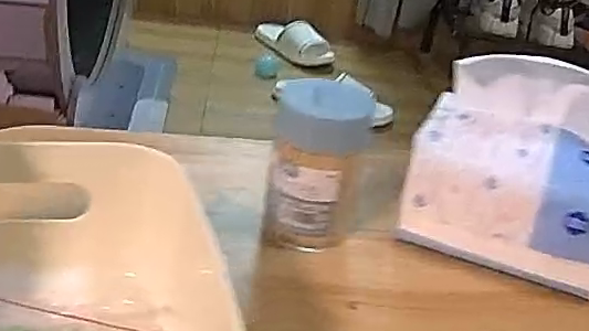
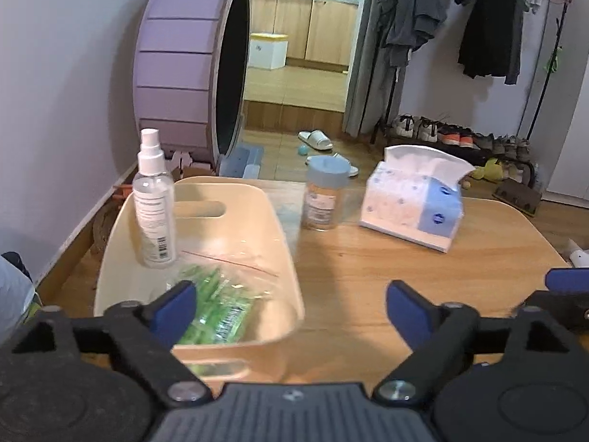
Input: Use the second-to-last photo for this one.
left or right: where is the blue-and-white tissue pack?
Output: Right.
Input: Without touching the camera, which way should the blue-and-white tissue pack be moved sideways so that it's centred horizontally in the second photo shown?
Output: Left.
